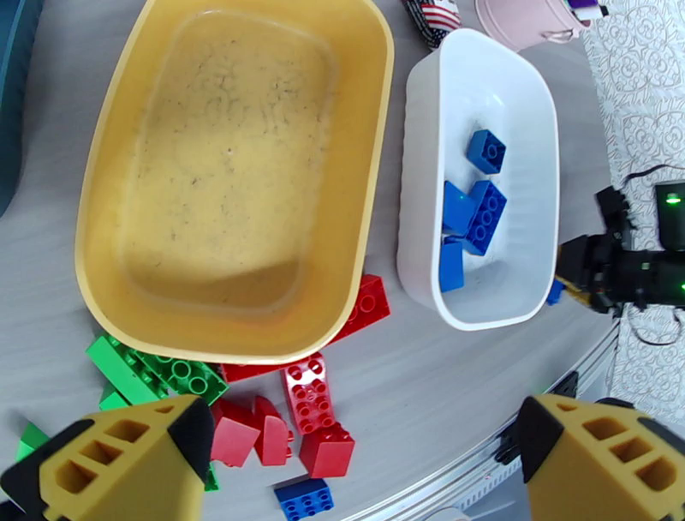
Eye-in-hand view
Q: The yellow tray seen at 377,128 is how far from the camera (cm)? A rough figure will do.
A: Depth: 21cm.
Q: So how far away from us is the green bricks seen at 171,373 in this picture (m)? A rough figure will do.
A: Somewhere near 0.21m.
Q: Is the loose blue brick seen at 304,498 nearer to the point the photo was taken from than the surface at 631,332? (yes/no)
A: Yes
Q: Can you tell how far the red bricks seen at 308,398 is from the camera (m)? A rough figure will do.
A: Estimated at 0.25m.
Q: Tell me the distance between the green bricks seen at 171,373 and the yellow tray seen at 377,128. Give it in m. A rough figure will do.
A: Close to 0.21m.
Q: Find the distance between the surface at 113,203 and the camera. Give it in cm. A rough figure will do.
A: I'd say 19cm.
